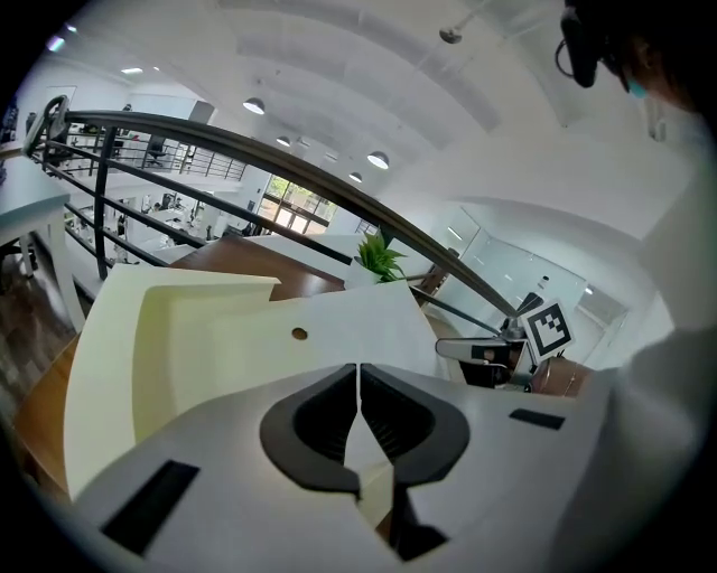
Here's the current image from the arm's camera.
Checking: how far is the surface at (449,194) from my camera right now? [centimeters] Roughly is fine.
In this image, the depth of the surface at (449,194) is roughly 282cm.
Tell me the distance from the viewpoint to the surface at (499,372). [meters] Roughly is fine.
In this image, the depth of the surface at (499,372) is roughly 0.18m.
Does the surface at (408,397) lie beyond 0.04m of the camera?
Yep
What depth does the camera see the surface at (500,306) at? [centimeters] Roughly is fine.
The camera sees the surface at (500,306) at a depth of 88cm.
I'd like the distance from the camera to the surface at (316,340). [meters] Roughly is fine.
The distance between the lens and the surface at (316,340) is 0.27m.
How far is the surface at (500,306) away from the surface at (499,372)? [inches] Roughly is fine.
The straight-line distance between the surface at (500,306) and the surface at (499,372) is 39in.
